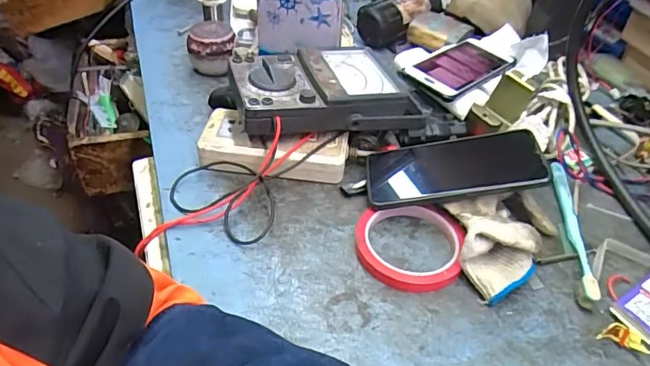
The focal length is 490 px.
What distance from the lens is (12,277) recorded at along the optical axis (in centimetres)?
23.5

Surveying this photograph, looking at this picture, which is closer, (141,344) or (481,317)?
(141,344)

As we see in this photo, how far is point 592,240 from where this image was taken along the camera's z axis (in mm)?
464

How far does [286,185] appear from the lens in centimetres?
49.9

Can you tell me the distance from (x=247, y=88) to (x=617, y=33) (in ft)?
1.716

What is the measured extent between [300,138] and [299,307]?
0.180 meters

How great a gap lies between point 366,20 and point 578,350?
50.6 centimetres

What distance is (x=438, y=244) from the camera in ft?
1.495

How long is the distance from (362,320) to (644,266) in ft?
0.865

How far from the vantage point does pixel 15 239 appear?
0.826 feet

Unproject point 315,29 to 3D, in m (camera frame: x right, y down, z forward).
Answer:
(-0.011, -0.177, 0.569)

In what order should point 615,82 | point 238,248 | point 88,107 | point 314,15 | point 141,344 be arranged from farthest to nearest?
point 88,107, point 615,82, point 314,15, point 238,248, point 141,344

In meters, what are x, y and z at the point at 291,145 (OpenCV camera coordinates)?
(-0.033, -0.038, 0.497)

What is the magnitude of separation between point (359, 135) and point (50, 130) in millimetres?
1622

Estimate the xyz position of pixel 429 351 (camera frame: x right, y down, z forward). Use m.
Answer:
(0.079, 0.127, 0.371)

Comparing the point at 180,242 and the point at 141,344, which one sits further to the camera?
the point at 180,242

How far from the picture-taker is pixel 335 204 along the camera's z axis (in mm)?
487

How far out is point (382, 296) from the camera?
1.332ft

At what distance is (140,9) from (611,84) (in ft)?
2.321

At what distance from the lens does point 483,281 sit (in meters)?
0.402

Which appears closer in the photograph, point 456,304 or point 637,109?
point 456,304

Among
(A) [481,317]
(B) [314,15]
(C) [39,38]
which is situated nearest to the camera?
(A) [481,317]

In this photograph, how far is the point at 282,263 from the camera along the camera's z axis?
42.7 cm
